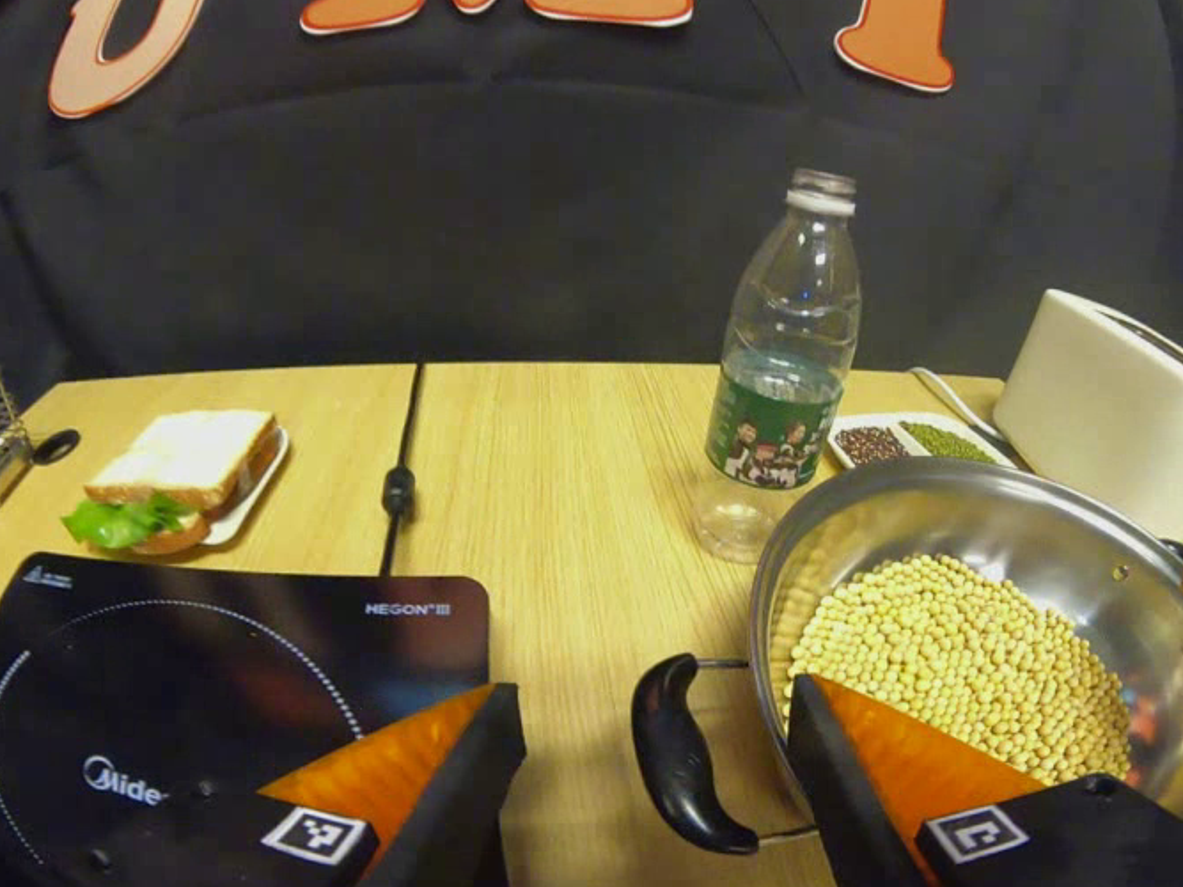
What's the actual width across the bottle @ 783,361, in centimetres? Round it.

It's about 6 cm across.

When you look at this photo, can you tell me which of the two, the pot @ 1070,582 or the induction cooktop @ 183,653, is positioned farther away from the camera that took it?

I think the pot.

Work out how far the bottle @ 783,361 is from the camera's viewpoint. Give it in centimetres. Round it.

25 cm.

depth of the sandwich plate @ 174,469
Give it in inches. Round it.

Around 10 in.

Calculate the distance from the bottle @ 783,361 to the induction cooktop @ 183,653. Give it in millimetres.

Straight line: 297 mm.

